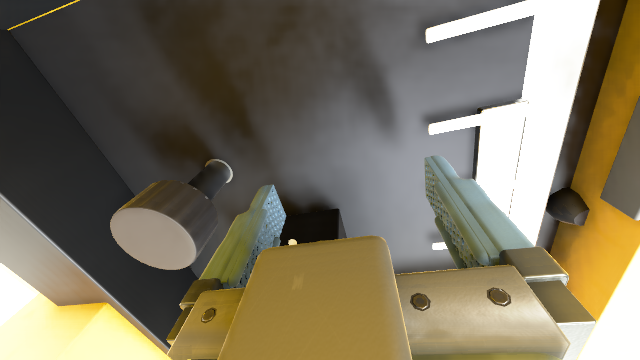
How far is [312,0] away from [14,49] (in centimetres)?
21.9

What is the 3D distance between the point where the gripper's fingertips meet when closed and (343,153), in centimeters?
5.1

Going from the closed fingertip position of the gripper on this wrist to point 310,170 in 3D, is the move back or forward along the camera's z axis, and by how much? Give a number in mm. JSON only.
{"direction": "forward", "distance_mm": 54}

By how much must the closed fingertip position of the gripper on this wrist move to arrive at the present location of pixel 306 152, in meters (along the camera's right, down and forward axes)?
(-0.030, -0.029, 0.045)

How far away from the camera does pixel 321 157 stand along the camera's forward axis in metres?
0.204

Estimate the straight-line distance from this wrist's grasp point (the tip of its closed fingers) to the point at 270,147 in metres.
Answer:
0.083

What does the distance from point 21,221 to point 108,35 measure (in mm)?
143

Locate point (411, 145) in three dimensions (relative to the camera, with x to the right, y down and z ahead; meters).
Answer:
(0.073, -0.028, 0.191)

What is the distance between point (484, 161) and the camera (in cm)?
18.4

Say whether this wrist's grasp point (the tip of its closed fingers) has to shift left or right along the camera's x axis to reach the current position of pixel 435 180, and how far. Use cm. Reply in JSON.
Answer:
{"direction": "right", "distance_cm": 4.1}

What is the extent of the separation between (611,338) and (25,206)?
519mm

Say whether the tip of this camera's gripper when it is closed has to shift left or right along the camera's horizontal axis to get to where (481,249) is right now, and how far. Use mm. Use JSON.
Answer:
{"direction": "right", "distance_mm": 36}

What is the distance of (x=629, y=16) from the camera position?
16.1cm

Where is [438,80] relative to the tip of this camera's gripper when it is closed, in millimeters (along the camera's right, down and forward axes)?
(63, -75, 8)

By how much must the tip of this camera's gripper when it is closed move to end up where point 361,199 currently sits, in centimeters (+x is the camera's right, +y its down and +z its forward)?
(2.0, 1.2, 6.5)

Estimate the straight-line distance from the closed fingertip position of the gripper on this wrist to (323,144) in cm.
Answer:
5.6

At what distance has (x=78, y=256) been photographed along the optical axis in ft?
0.622

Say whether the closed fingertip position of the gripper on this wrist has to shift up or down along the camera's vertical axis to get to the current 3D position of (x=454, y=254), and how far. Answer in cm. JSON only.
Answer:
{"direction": "down", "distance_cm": 2.7}

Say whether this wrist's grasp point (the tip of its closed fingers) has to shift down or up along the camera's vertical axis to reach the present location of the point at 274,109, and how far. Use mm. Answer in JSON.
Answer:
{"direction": "up", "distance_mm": 61}

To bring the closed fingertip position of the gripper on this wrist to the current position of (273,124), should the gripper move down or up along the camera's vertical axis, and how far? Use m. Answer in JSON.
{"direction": "up", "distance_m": 0.051}
